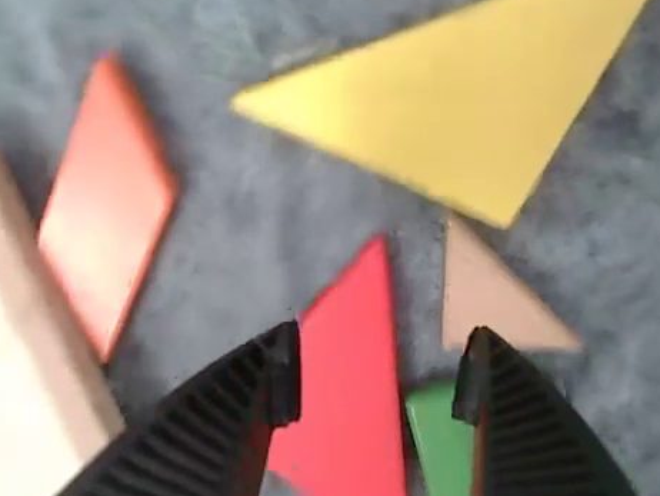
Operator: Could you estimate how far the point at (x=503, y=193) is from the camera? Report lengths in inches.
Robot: 5.7 in, roughly.
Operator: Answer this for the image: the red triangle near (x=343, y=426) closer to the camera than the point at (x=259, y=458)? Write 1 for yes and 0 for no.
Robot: 0
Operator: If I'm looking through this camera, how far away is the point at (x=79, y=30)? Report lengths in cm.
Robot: I'd say 14.1 cm.
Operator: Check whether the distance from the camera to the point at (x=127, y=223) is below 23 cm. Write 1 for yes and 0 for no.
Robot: 1
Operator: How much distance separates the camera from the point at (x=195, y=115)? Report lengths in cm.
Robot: Roughly 14.7 cm.
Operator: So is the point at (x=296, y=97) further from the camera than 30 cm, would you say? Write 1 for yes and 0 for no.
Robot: 0
